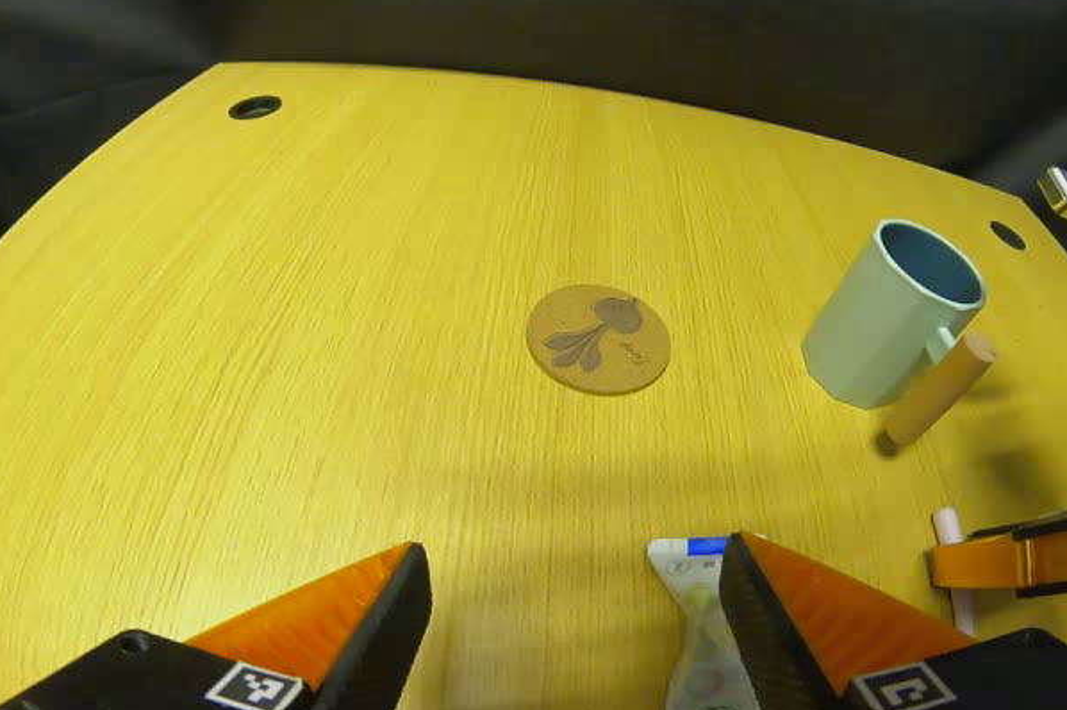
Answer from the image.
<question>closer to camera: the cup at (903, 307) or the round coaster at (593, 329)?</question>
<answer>The cup.</answer>
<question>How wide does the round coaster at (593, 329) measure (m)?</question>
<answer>0.082 m.</answer>
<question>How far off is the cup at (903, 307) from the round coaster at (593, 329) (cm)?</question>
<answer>16.8 cm.</answer>
